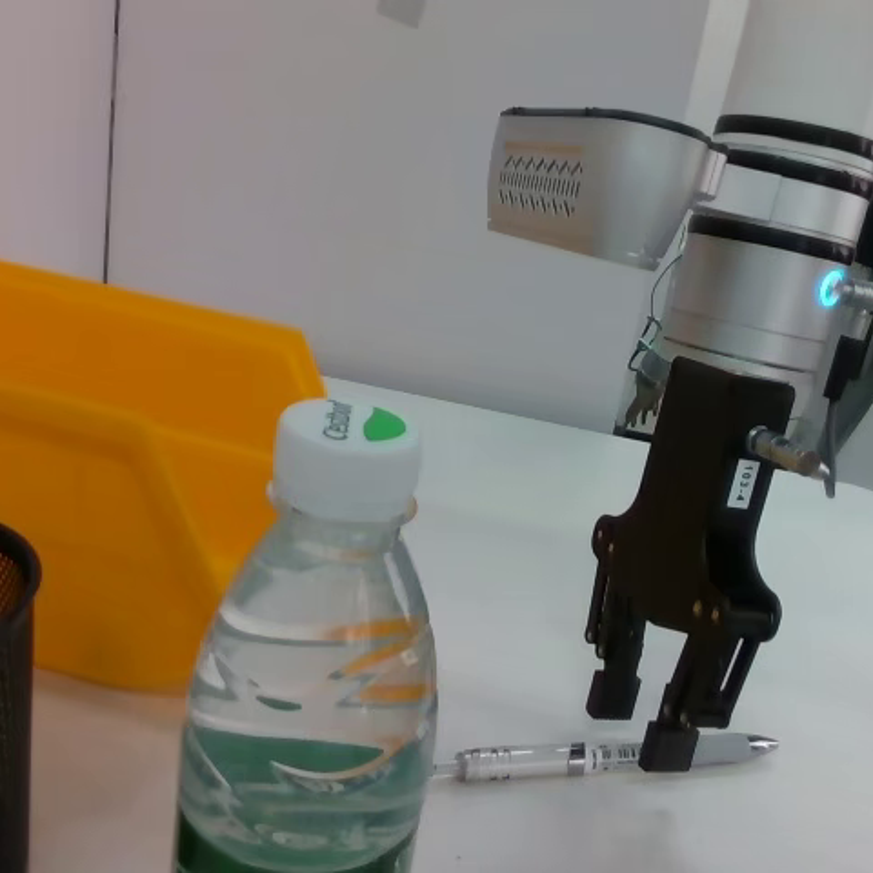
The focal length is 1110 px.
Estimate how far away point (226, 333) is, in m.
0.508
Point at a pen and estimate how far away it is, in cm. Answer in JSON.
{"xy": [559, 759], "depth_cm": 42.6}
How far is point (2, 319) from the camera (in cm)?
52.7
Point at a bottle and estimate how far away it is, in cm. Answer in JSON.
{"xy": [322, 672], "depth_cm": 23.8}
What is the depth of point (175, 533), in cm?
39.3
